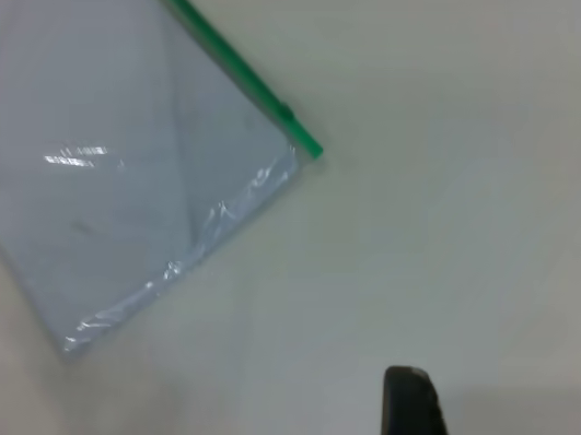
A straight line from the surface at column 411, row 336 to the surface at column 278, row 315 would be 0.088 metres long.
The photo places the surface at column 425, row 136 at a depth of 0.464 metres.
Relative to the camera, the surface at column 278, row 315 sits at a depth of 0.443 metres.
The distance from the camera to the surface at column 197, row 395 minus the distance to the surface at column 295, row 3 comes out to -0.071 metres.
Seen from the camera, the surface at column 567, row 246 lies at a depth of 0.430 metres.
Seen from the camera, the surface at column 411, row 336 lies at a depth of 0.427 metres.
